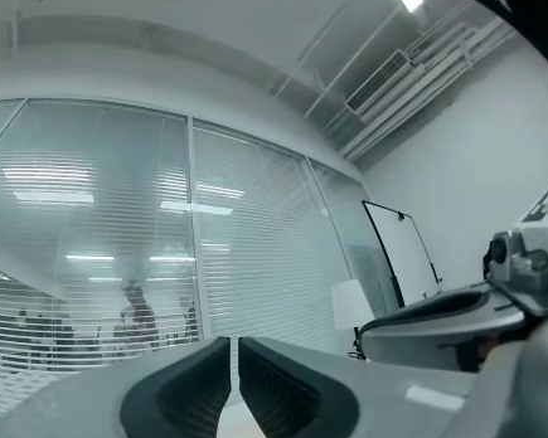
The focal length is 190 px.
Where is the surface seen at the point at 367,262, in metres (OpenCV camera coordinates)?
(0.781, 0.341, 1.530)

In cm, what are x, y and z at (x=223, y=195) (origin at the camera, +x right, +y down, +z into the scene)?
(-25.8, -12.5, 96.7)

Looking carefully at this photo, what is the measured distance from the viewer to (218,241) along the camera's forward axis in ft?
2.690

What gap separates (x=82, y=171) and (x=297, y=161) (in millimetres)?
1494

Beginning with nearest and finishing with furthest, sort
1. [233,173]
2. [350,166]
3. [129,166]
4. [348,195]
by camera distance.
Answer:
[129,166] < [233,173] < [348,195] < [350,166]

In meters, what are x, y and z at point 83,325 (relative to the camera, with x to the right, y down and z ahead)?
(-0.586, 0.327, 0.354)

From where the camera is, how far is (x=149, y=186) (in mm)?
732

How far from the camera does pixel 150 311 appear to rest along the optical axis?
0.516 meters

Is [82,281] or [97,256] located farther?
[97,256]

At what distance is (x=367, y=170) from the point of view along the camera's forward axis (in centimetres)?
248.4

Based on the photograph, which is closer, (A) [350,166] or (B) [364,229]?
(B) [364,229]

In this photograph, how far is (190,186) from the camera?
86.4cm

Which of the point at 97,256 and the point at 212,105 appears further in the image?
the point at 212,105

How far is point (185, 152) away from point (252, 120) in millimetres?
795

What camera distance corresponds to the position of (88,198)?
0.538 m

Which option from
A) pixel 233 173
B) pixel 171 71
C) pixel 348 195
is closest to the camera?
pixel 233 173

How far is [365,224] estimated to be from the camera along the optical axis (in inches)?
73.02

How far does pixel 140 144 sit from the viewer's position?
80.7cm

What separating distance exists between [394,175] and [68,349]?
297.9 centimetres

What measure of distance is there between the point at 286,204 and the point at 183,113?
0.884 m

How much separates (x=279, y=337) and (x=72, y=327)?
0.811 m

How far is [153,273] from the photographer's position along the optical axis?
582mm

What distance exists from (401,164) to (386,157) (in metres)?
0.212
